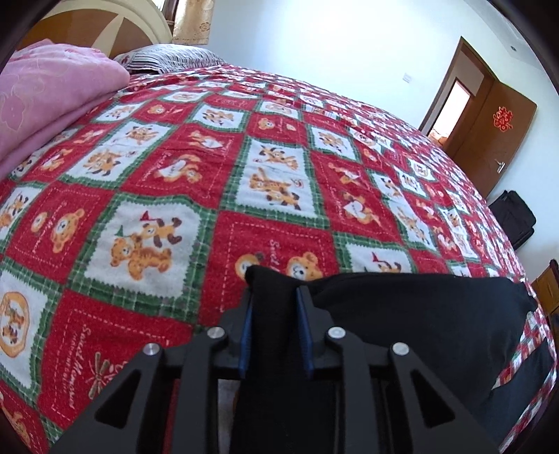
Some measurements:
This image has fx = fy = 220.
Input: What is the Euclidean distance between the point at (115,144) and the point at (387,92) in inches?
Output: 94.7 inches.
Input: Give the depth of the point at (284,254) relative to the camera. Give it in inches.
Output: 6.0 inches.
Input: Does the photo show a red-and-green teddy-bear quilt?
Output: Yep.
